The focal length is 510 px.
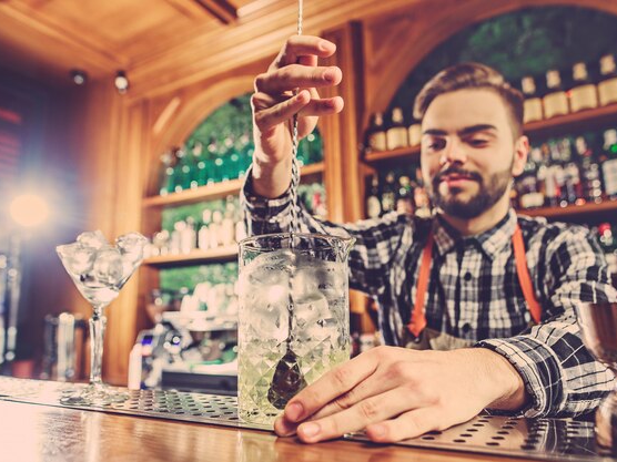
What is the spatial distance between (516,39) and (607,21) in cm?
40

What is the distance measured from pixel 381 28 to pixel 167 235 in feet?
6.10

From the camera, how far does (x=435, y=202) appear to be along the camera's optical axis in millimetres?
1663

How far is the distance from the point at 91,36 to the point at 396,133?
2115mm

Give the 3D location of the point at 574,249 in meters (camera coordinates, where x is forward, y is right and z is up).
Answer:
(1.36, 0.70, -0.05)

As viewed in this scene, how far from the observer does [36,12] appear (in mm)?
3030

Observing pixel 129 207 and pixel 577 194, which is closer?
pixel 577 194

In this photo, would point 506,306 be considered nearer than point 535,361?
No

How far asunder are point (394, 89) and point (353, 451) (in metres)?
2.49

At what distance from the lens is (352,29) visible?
278 centimetres

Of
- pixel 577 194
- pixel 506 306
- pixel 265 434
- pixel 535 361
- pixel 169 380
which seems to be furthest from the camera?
pixel 169 380

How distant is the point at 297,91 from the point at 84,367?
2932 mm

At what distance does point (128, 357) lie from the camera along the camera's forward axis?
3.26 meters

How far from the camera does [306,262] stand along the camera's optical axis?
0.59m

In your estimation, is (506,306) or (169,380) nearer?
(506,306)

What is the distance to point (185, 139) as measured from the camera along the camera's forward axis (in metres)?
3.59

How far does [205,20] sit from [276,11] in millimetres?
460

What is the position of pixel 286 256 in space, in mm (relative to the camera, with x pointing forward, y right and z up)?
(587, -25, -29)

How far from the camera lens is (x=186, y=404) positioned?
0.78 metres

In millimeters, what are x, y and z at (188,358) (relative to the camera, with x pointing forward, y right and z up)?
(2843, -667, -707)

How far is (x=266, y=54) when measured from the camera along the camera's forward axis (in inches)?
123

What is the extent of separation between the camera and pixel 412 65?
8.86 ft

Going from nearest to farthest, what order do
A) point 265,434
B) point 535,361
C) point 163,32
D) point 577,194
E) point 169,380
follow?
point 265,434 < point 535,361 < point 577,194 < point 169,380 < point 163,32
